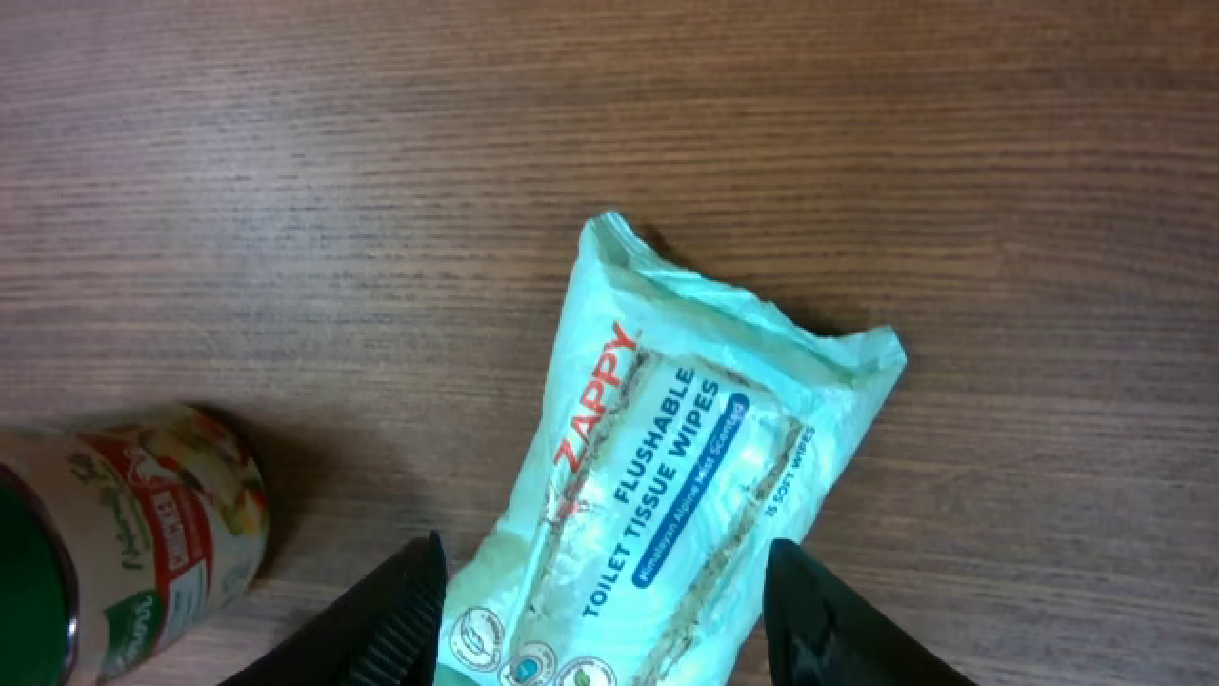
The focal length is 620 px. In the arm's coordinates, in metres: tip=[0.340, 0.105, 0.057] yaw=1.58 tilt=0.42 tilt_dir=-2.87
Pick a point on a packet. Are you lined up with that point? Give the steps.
Packet: at (709, 406)
Going straight down, the gripper lands at: (624, 498)
Offset right in the image ≈ 0.017 m
Offset up in the image ≈ 0.021 m
Image right, in the arm's axes = (cos(yaw), sin(yaw)) = (cos(1.58), sin(1.58)) = (-0.009, 1.000)
Image up, in the arm's axes = (-sin(yaw), cos(yaw)) = (-1.000, -0.009)
Move = offset right * image right + offset up * image up = 0.017 * (-0.009, 1.000) + 0.021 * (-1.000, -0.009) = (-0.021, 0.017) m
Goal = tip + move = (0.340, 0.105) + (-0.021, 0.017) = (0.319, 0.122) m
Distance to move = sqrt((-0.021)^2 + 0.017^2) = 0.027 m
Lined up (within 0.02 m)? 0.027 >= 0.02, so no
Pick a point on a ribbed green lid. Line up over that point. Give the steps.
Ribbed green lid: at (31, 584)
Going straight down, the gripper lands at: (624, 498)
Offset right in the image ≈ -0.106 m
Offset up in the image ≈ -0.010 m
Image right, in the arm's axes = (cos(yaw), sin(yaw)) = (cos(1.58), sin(1.58)) = (-0.009, 1.000)
Image up, in the arm's axes = (-sin(yaw), cos(yaw)) = (-1.000, -0.009)
Move = offset right * image right + offset up * image up = -0.106 * (-0.009, 1.000) + (-0.010) * (-1.000, -0.009) = (0.011, -0.106) m
Goal = tip + move = (0.340, 0.105) + (0.011, -0.106) = (0.351, -0.001) m
Distance to move = sqrt(0.011^2 + (-0.106)^2) = 0.107 m
Lined up before moving (within 0.02 m)? 0.107 >= 0.02, so no
